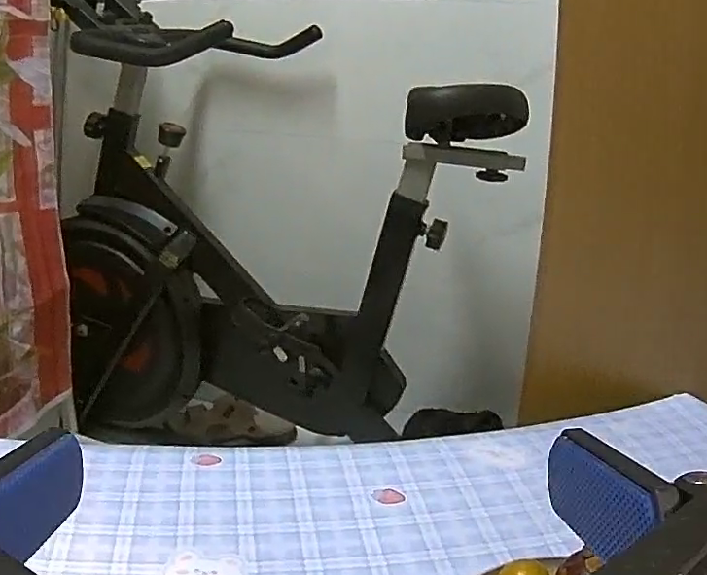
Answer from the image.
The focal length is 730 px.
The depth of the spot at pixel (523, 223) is 1.44 m.
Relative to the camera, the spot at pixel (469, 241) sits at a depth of 1.47 m.
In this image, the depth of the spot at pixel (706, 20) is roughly 0.69 m.
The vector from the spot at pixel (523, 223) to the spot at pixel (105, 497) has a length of 1.06 m.
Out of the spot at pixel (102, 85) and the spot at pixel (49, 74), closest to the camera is the spot at pixel (49, 74).
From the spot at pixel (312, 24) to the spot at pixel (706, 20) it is 0.91 m.
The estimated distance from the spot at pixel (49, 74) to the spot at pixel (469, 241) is 0.88 m.
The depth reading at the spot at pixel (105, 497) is 0.60 m.
